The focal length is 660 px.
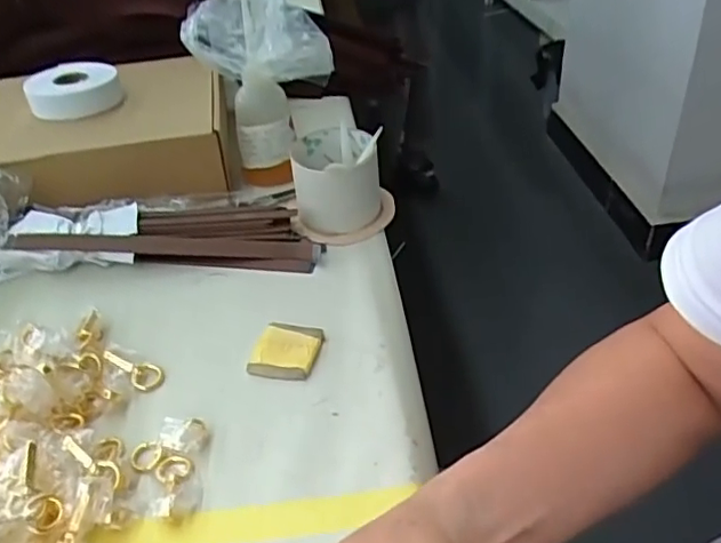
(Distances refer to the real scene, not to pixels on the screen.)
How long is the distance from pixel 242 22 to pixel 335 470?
17.16 inches

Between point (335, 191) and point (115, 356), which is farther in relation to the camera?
point (335, 191)

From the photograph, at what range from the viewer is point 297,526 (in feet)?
1.235

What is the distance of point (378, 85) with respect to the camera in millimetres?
1010

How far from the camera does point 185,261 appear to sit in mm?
590

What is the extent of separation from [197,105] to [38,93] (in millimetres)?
184

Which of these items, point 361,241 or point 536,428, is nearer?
point 536,428

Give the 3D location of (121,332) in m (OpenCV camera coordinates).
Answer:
(-0.194, 0.049, 0.530)

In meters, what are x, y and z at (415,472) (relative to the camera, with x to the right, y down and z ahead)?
(0.033, 0.122, 0.397)

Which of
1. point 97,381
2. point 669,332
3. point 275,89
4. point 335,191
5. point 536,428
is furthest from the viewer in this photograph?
point 275,89

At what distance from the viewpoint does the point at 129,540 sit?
1.232 feet

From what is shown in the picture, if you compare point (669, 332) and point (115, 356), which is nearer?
point (669, 332)

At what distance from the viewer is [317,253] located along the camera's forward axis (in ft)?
1.928

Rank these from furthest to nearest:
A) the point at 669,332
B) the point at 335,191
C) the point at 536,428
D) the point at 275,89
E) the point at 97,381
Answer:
the point at 275,89 → the point at 335,191 → the point at 97,381 → the point at 669,332 → the point at 536,428

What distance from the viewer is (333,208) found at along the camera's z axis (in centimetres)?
60.8

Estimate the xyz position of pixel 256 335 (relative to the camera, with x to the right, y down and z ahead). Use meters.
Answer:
(-0.082, 0.051, 0.517)

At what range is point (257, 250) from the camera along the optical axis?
1.931ft

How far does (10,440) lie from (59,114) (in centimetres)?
42.5

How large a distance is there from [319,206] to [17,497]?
0.338 m

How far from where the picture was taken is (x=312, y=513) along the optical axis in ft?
1.256

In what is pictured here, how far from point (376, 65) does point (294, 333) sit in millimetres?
572

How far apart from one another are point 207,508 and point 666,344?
0.284m

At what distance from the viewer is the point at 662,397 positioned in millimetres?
356
